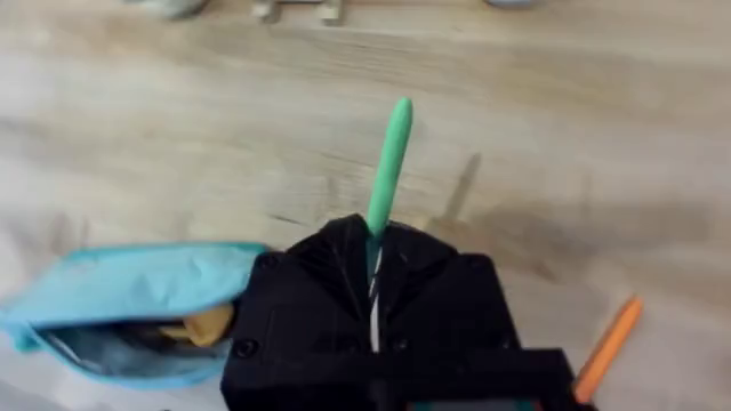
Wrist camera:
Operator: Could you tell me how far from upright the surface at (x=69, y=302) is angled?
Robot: 54°
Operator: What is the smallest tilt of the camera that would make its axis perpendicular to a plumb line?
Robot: 75°
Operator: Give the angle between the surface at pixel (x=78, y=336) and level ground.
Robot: 78°
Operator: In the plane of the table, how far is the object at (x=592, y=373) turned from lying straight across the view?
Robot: 58°
